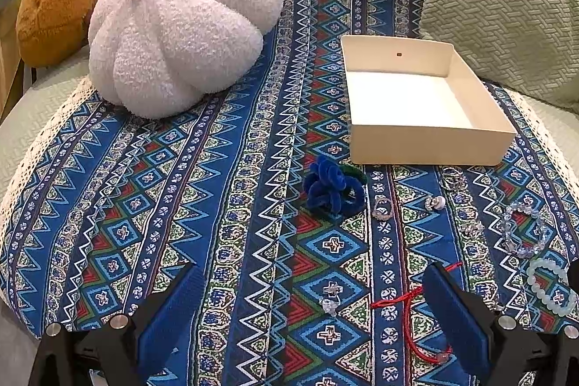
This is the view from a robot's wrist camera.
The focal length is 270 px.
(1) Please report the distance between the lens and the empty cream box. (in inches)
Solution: 12.5 inches, roughly.
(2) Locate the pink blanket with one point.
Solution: I can't answer that: there isn't a pink blanket in the photo.
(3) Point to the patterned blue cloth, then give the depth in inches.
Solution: 224,210, 9.1 inches
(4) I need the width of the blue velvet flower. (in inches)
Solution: About 2.1 inches across.
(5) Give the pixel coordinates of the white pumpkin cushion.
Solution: 180,34
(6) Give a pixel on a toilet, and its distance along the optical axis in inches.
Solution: This image doesn't seem to have a toilet in it.
